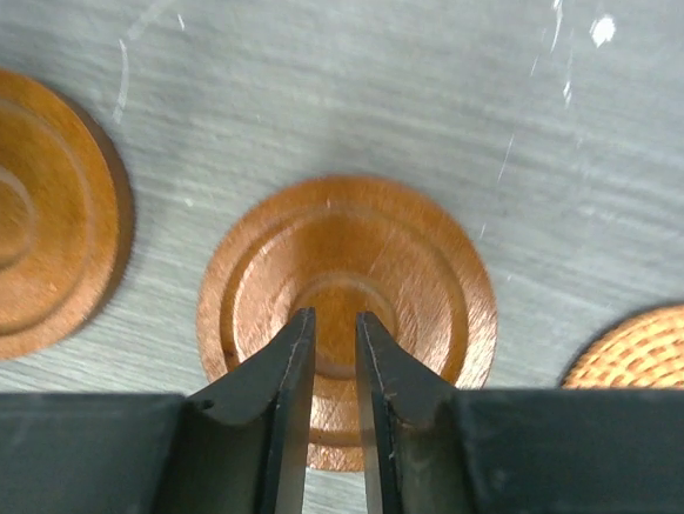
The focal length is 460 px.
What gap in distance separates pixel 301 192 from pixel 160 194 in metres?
0.057

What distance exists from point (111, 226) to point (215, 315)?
5.0 centimetres

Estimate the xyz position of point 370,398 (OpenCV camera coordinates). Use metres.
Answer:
(0.005, 0.024, 0.078)

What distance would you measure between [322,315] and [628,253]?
0.116m

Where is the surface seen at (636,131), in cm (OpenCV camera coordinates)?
(10.7, -4.6, 16.7)

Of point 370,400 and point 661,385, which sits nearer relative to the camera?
point 370,400

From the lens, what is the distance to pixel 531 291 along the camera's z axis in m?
0.174

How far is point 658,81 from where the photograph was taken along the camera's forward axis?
0.165 metres

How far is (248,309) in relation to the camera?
171 mm

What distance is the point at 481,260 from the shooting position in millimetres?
163

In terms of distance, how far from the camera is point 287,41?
0.170 m

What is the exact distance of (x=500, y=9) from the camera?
166 mm

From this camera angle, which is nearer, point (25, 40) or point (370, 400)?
point (370, 400)

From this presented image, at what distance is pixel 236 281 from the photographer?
0.168 m

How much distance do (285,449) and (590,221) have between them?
5.92 inches

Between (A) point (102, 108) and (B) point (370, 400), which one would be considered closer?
(B) point (370, 400)

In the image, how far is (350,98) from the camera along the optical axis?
17.1cm

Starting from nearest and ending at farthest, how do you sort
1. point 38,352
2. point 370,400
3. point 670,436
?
point 670,436, point 370,400, point 38,352

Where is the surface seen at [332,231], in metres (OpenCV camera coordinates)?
(-0.004, -0.009, 0.166)

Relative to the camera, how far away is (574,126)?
6.62 inches

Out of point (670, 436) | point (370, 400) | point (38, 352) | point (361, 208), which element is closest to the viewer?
point (670, 436)

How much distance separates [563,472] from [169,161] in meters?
0.174

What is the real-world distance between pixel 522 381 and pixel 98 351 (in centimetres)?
16.8
